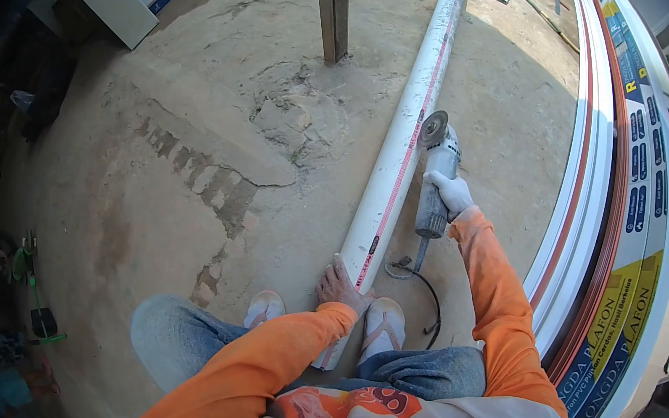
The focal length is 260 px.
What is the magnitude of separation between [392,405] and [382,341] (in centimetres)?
32.2

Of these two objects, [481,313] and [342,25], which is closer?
[481,313]

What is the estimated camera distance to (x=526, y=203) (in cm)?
58.2

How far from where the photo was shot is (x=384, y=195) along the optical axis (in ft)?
1.702

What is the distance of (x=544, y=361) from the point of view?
453mm

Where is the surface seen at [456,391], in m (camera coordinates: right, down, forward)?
(0.118, 0.180, 0.186)

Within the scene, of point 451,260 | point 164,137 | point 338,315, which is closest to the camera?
point 338,315

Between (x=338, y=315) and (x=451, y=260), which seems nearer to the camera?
(x=338, y=315)

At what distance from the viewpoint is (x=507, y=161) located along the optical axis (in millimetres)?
600

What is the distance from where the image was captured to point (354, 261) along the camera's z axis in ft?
1.650

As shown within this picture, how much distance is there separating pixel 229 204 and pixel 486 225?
0.593 meters

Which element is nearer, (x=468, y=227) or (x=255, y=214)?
(x=468, y=227)

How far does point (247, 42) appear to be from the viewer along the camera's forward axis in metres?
0.709

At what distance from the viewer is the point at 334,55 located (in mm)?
625

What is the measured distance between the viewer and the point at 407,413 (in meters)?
0.186

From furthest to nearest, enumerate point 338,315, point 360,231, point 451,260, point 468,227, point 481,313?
point 451,260 → point 360,231 → point 338,315 → point 468,227 → point 481,313

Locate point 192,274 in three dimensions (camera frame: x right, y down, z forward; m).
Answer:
(-0.397, 0.176, 0.623)

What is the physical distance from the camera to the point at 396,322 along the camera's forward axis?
1.789 feet

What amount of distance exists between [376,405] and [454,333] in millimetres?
449

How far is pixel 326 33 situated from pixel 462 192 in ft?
1.638

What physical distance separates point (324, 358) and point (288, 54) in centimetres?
83.0

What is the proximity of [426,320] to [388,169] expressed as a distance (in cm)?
37.0

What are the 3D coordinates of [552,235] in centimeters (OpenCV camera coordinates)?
(63.7, 6.9, 55.2)
